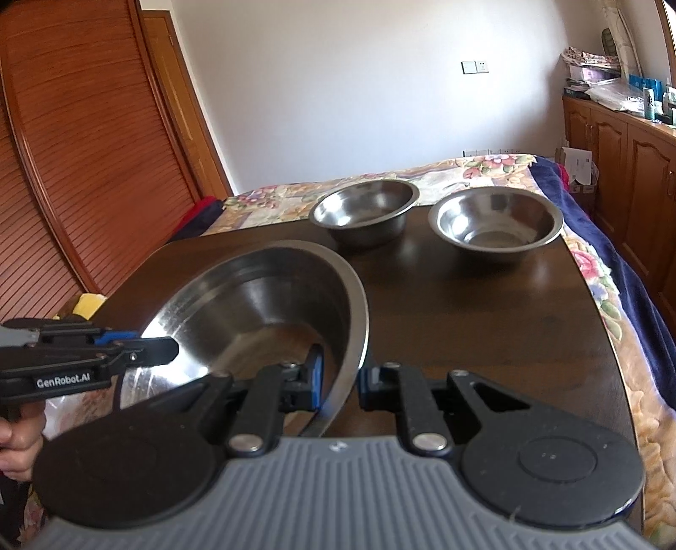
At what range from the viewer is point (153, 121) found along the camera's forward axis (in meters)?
1.026

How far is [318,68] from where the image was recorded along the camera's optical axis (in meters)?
1.665

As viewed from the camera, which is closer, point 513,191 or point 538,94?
point 513,191

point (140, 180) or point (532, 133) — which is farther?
point (532, 133)

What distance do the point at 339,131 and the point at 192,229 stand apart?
1229 mm

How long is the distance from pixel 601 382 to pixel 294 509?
0.656 ft

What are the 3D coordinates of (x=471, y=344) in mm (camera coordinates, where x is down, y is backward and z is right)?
(45, -200, 90)

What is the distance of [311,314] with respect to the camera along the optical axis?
0.611 ft

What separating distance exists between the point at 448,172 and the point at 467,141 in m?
0.832

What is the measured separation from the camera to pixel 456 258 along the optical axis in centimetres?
28.2

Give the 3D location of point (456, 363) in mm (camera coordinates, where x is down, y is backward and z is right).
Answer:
(55, -192, 76)

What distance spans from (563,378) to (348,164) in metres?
2.072

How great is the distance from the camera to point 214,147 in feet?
6.935

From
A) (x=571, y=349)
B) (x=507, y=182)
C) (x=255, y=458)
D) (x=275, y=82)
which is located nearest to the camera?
(x=255, y=458)

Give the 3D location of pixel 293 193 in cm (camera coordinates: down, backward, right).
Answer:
(-38.8, -136.9, -21.4)

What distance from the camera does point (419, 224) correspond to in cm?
35.0

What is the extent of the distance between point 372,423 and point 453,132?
1971mm

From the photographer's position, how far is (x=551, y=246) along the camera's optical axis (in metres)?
0.255

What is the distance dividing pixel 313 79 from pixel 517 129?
133.5 centimetres

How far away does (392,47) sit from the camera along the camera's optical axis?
148.7 centimetres

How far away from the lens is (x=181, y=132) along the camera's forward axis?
1.155 m

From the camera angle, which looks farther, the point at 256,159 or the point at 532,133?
the point at 256,159

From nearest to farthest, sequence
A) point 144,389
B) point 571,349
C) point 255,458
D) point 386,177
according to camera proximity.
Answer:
point 255,458 → point 144,389 → point 571,349 → point 386,177
